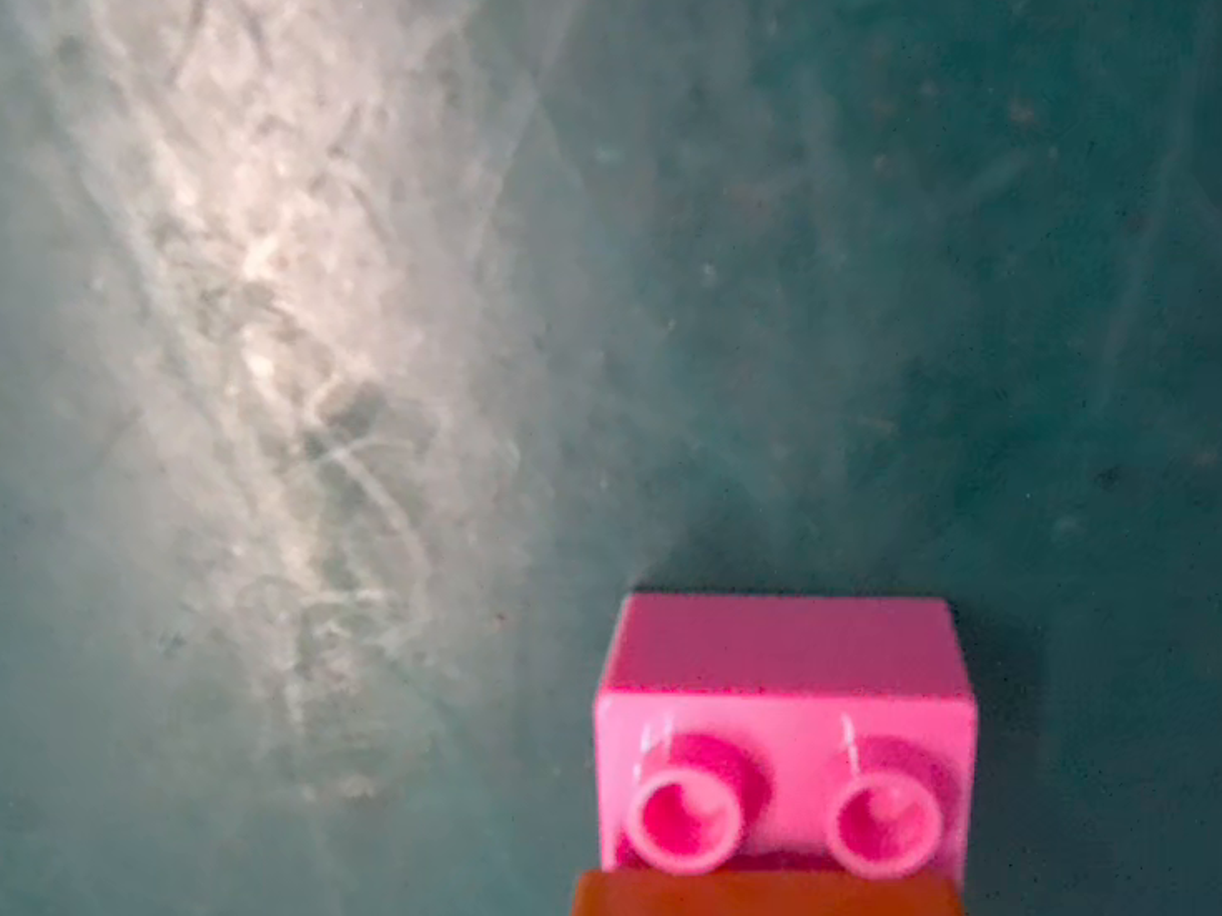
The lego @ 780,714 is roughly 3.2 cm across.
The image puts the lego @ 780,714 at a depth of 9.2 cm.
